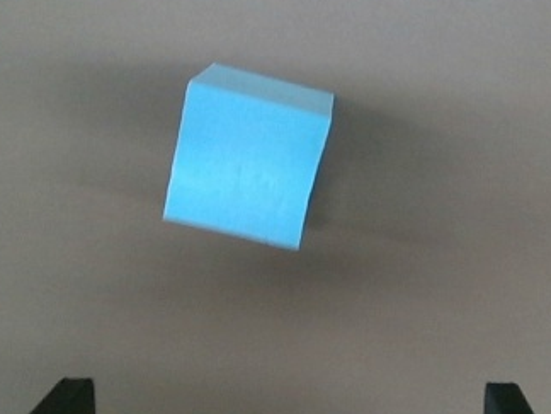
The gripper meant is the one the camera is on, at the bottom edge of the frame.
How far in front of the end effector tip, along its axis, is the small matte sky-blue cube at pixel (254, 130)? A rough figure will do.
11 cm
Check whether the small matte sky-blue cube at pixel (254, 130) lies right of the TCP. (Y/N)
N
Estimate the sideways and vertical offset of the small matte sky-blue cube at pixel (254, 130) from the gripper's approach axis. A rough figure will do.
left: 2 cm, up: 6 cm
